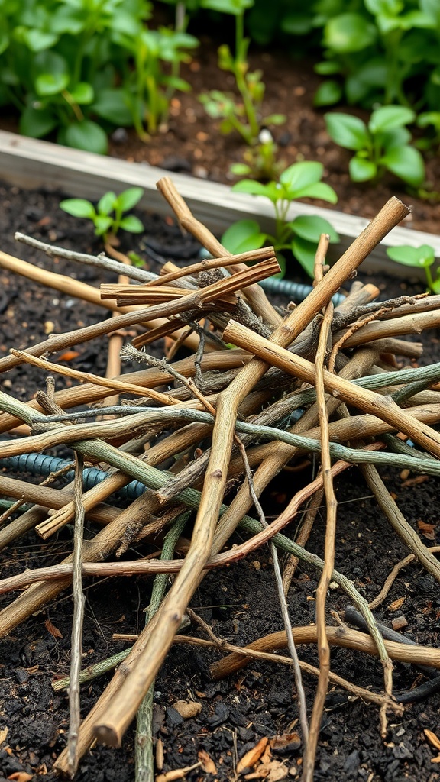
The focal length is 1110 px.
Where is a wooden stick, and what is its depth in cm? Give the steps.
Position in the image: (216, 484)
Edges: (98, 738), (392, 198)
Span in the image = √((392 - 98)² + (738 - 198)²) = 615 px
Real span ≈ 43.9 cm
Depth = focal length · real span / span in the image = 1110 · 43.9 / 615 = 79.2 cm
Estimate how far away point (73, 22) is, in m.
1.303
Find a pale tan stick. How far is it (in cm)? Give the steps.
Position in the image: (269, 658)
Edges: (114, 632), (402, 708)
Span in the image = √((402 - 114)² + (708 - 632)²) = 298 px
Real span ≈ 21.9 cm
Depth = focal length · real span / span in the image = 1110 · 21.9 / 298 = 81.6 cm
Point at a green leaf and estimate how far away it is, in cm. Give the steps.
Position in the image: (348, 33)
Edges: (324, 36), (375, 30)
Span in the image = √((375 - 324)² + (36 - 30)²) = 51 px
Real span ≈ 6.5 cm
Depth = focal length · real span / span in the image = 1110 · 6.5 / 51 = 141.5 cm
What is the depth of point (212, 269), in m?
0.927
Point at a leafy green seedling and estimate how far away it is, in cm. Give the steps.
Position in the image: (286, 229)
Edges: (245, 251), (321, 165)
Span in the image = √((321 - 245)² + (251 - 165)²) = 115 px
Real span ≈ 12.1 cm
Depth = focal length · real span / span in the image = 1110 · 12.1 / 115 = 116.8 cm
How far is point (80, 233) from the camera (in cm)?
127.7
